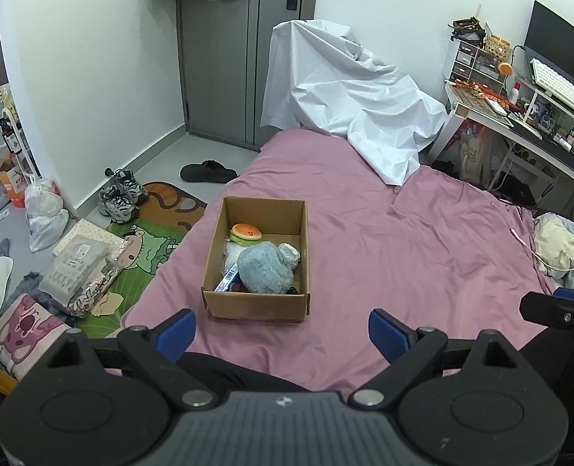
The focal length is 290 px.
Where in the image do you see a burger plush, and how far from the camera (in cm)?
(246, 233), 53.5 cm

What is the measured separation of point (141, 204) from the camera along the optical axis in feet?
4.16

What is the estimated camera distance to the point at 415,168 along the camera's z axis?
77.0cm

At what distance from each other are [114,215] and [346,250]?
3.522ft

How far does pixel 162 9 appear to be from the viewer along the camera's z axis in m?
1.09

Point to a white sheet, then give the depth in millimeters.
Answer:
[349,99], 932 millimeters

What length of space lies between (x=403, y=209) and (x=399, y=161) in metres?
0.21

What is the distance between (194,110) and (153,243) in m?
0.96

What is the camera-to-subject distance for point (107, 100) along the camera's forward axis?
109.6 centimetres

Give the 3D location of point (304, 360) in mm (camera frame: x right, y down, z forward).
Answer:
(26, 194, 416)

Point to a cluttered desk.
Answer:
(522, 110)

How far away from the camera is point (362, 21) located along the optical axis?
96.0 cm

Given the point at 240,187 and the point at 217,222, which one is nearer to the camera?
the point at 217,222

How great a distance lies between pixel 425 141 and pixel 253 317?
31.59 inches

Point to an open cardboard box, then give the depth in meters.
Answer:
[255,306], 0.417 meters

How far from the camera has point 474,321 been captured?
1.506 ft

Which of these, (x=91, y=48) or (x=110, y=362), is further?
(x=91, y=48)

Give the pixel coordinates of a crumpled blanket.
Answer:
[565,252]

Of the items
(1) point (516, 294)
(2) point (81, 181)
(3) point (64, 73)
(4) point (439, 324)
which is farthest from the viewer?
(2) point (81, 181)

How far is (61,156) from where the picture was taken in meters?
0.97

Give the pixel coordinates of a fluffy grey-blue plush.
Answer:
(263,271)

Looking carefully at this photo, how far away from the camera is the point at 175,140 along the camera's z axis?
168.9cm

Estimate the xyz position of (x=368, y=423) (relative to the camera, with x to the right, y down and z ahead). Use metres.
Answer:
(0.017, 0.039, 0.049)
